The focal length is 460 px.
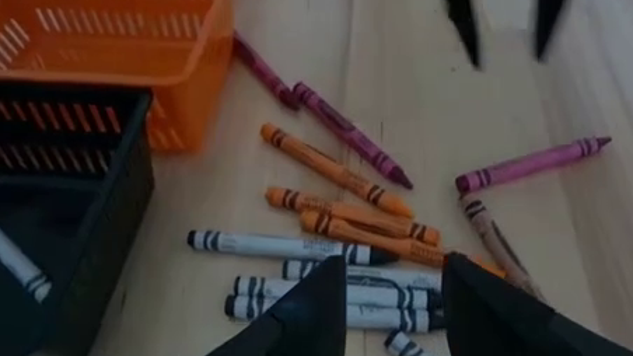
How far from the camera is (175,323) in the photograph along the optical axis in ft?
0.609

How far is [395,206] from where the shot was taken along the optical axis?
0.209m

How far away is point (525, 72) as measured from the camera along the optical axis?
27.3cm

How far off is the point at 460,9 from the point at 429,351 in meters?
0.153

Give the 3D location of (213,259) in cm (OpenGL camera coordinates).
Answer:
(-4.5, -3.6, -20.3)

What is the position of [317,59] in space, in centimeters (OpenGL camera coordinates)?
(0.1, 7.3, -28.8)

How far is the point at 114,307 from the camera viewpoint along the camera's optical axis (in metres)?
0.191

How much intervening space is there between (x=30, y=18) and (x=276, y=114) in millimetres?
168

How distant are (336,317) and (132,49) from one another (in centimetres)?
26.5

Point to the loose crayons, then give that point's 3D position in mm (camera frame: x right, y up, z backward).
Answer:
(343, 227), at (12, -22, -202)

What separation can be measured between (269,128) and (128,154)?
0.265 feet

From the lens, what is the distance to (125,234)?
19.2 cm

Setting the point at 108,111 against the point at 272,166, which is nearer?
the point at 108,111

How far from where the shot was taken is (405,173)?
22.9 cm

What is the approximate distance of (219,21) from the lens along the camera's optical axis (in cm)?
23.3

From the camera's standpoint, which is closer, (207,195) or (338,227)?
(338,227)

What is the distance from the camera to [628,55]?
280mm

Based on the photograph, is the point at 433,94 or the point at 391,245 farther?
the point at 433,94
